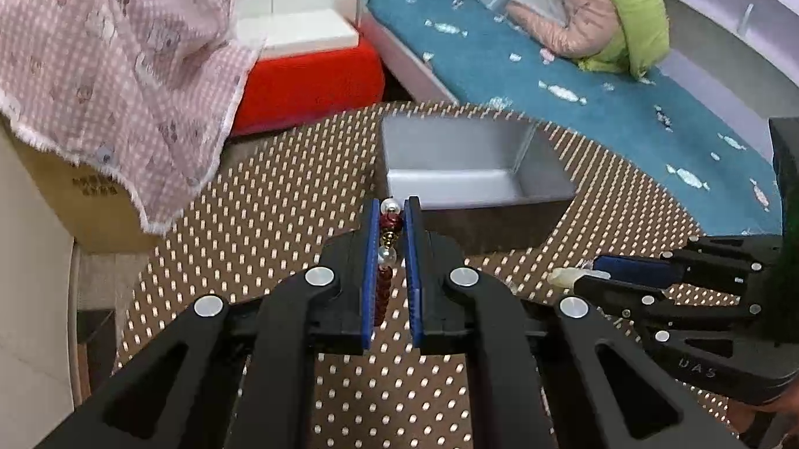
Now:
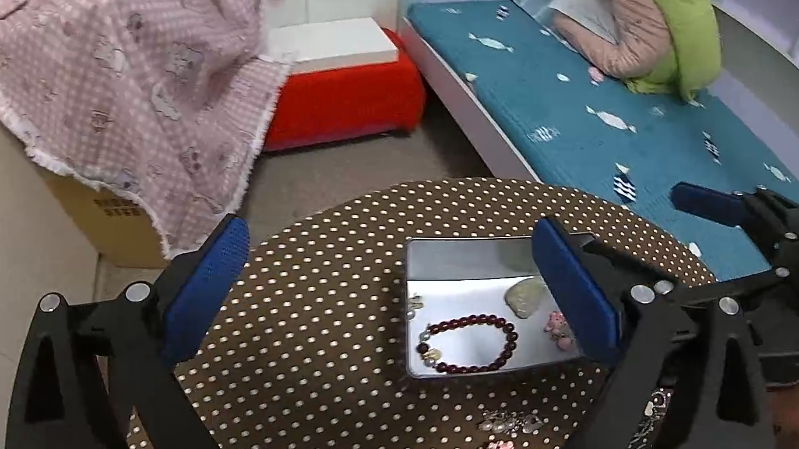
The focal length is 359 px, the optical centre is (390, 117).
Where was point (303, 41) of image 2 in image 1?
[269, 29]
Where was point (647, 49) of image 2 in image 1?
[595, 29]
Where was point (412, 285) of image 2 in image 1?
[391, 174]
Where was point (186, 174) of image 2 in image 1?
[164, 143]
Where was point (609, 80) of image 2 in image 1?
[560, 60]
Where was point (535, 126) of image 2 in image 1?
[489, 96]
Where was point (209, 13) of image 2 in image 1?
out of view
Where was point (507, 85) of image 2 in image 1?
[462, 64]
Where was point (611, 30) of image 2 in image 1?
[561, 14]
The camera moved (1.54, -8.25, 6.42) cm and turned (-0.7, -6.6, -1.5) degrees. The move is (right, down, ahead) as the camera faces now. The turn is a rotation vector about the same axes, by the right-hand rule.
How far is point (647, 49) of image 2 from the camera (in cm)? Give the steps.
Match in image 1: (595, 29)
Lens distortion: too large to triangulate
Estimated depth ≈ 98.1 cm
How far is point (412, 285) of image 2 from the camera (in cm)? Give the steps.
Match in image 1: (391, 174)
Lens distortion: too large to triangulate
Estimated depth ≈ 26.0 cm
